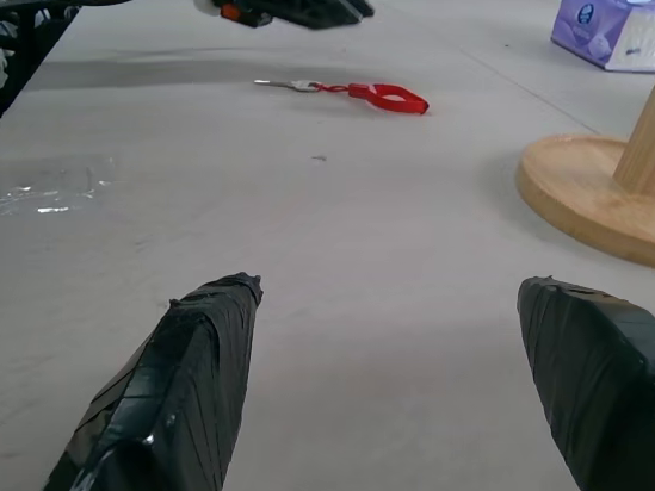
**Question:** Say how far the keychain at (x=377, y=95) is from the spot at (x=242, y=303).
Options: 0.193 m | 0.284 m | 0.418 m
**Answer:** 0.284 m

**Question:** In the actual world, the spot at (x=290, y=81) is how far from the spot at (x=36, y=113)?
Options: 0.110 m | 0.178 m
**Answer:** 0.178 m

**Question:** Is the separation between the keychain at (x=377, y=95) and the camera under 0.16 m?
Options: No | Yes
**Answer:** No

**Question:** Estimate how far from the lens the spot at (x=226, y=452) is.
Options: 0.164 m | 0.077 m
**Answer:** 0.077 m

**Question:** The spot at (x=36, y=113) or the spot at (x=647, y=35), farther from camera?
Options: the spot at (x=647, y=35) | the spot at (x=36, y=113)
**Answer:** the spot at (x=647, y=35)

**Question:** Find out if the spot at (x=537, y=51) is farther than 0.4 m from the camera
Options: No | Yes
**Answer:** Yes

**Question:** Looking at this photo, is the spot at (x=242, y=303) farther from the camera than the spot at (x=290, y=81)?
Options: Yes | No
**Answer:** No

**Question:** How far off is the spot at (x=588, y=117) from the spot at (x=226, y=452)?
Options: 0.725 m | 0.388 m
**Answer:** 0.388 m

